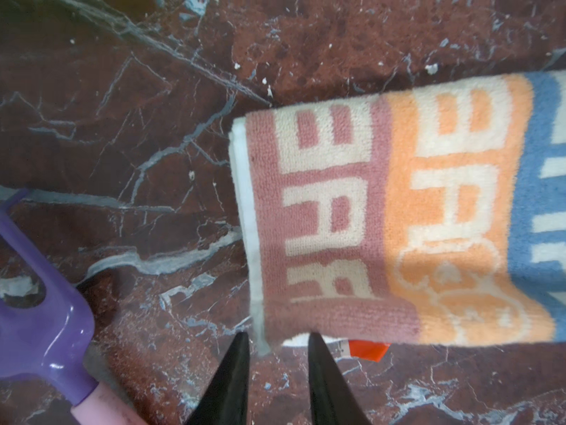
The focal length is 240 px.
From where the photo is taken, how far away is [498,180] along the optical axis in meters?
0.117

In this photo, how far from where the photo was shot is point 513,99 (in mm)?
106

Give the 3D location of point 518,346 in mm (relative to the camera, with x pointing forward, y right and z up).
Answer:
(154, 149, -80)

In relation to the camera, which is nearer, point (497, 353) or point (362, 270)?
point (362, 270)

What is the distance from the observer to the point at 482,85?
0.350ft

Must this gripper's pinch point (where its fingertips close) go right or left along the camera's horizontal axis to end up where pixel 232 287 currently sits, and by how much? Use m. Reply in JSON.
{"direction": "left", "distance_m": 0.028}

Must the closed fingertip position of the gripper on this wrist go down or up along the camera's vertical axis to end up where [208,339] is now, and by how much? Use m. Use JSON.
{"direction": "down", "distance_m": 0.023}

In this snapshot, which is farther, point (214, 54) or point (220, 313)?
point (220, 313)

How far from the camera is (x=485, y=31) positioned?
0.124 metres

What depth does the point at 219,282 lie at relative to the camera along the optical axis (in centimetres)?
14.2

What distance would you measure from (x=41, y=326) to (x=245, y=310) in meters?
0.105

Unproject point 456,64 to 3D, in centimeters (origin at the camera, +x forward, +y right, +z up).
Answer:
(12.6, 9.1, 7.3)

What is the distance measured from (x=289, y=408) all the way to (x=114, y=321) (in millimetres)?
123

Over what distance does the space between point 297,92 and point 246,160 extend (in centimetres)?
5.0

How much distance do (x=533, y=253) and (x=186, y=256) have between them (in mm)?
186

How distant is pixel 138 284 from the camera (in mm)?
140

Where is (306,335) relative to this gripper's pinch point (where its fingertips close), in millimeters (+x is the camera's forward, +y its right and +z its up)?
(24, 14, -6)

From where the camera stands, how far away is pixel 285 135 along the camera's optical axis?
103 mm

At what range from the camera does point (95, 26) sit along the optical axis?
117 mm

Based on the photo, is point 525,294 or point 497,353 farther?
point 497,353

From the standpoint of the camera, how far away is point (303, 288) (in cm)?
12.3

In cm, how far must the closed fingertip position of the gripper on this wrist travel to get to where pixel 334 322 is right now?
3.4

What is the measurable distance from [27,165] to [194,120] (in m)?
0.094

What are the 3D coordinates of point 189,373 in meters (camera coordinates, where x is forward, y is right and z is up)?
(0.151, -0.060, -0.095)

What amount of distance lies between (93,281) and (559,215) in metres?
0.255
